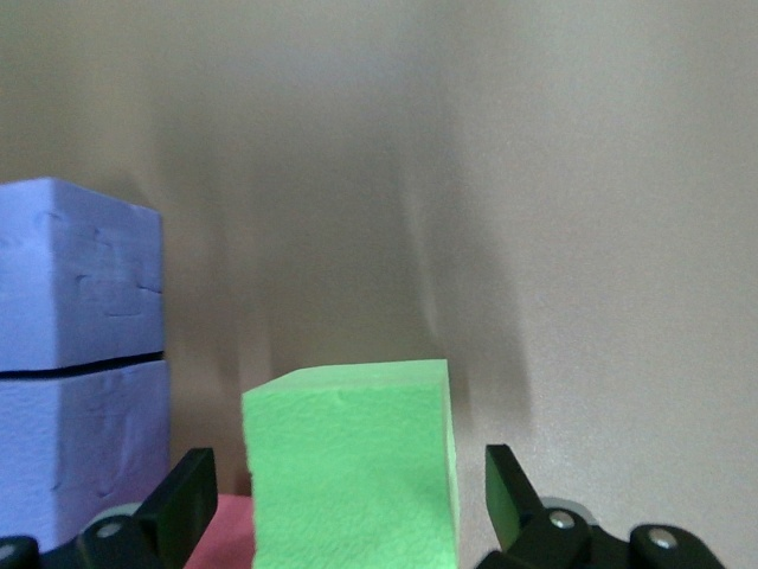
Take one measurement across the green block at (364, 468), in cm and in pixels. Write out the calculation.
Physical size ≈ 5.8 cm
Edges: (252, 475), (454, 463)
Size in pixels = √((454 - 252)² + (475 - 463)²) = 202 px
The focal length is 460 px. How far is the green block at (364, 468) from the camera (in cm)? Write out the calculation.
Depth = focal length · physical size / size in pixels = 460 · 5.8 / 202 = 13.2 cm
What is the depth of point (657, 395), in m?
0.176
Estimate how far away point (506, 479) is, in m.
0.124
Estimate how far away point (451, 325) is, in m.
0.187
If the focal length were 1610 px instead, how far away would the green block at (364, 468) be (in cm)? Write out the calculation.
Depth = focal length · physical size / size in pixels = 1610 · 5.8 / 202 = 46.2 cm
